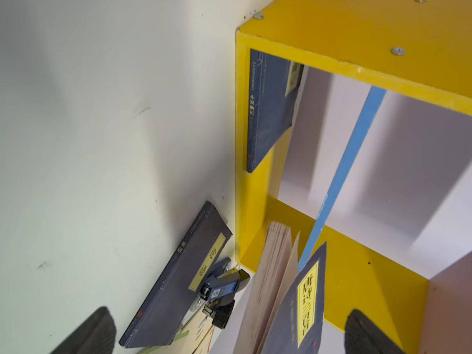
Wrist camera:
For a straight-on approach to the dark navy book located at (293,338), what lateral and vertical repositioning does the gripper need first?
Right 57 mm, then down 138 mm.
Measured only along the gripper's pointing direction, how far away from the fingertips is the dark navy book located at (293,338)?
Approx. 80 mm.
